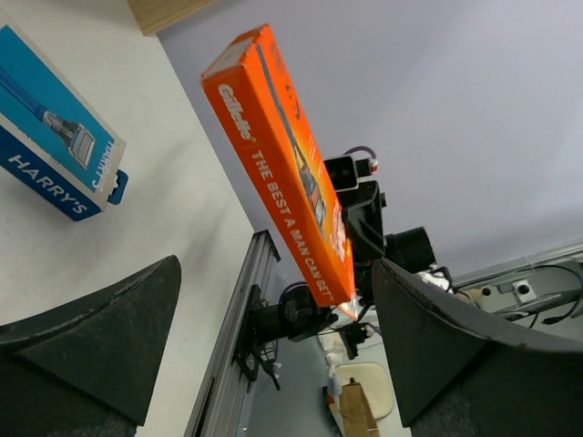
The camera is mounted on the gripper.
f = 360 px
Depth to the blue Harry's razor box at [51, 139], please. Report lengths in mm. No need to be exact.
approx. 314 mm
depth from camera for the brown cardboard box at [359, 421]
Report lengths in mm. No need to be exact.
approx. 1306 mm
